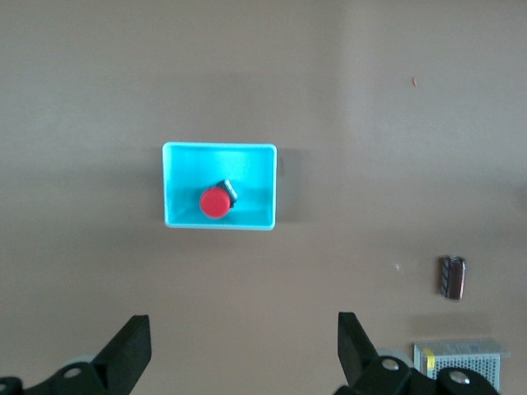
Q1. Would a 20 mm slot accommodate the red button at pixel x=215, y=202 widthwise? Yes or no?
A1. no

